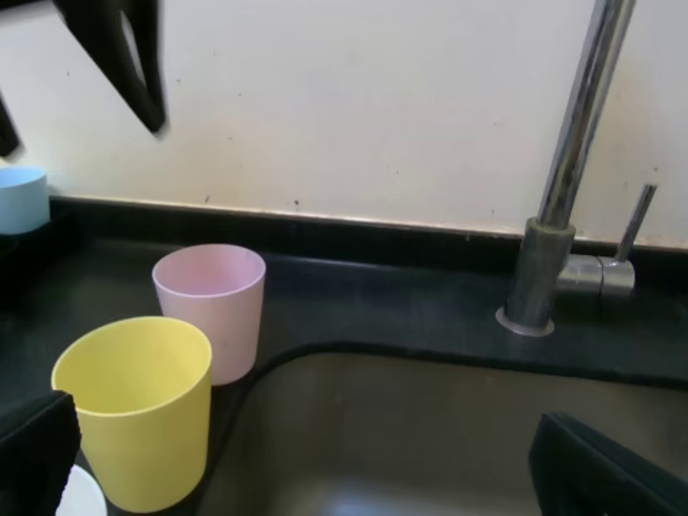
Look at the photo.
Between the yellow cup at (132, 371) and the chrome faucet, which has the larger pixel column number, counting from the image's left edge: the chrome faucet or the yellow cup?
(A) the chrome faucet
(B) the yellow cup
A
If I pad the canvas so the yellow cup ends up centred, which side needs no padding, right or left?
(A) left
(B) right
B
Is the chrome faucet closer to the image's right edge than to its left edge?
(A) yes
(B) no
A
